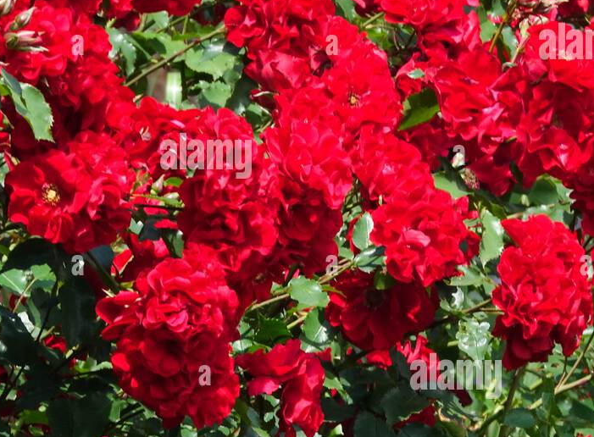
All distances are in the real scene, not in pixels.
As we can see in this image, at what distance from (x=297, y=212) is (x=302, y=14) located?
1.54ft

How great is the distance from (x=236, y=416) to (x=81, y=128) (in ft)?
1.98

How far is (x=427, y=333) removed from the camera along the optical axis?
2705mm

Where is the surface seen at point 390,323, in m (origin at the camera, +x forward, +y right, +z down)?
(2.24, 0.15, 0.17)

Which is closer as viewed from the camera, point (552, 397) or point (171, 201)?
point (171, 201)

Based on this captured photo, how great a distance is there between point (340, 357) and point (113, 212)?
2.26ft

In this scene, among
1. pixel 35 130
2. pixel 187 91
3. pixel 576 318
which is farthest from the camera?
pixel 187 91

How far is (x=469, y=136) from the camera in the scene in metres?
2.42

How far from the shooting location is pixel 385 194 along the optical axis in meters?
2.15

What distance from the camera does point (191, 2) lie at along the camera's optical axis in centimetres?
232

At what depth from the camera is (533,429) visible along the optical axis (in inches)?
117

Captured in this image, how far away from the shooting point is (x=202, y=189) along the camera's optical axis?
199 centimetres

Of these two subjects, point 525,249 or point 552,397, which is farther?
point 552,397

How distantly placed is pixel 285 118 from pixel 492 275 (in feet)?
2.70

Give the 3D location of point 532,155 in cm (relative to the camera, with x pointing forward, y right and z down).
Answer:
(247, 41, -11)

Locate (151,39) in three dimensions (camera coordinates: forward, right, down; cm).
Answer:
(267, -28, -34)

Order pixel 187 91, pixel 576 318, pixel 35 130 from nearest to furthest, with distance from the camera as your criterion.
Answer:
1. pixel 35 130
2. pixel 576 318
3. pixel 187 91

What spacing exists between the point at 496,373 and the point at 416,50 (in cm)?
83

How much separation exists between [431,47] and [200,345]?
34.3 inches

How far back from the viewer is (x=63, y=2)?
210 cm

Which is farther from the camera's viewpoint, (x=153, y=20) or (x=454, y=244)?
(x=153, y=20)

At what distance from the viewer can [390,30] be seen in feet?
9.16

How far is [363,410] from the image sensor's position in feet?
8.17
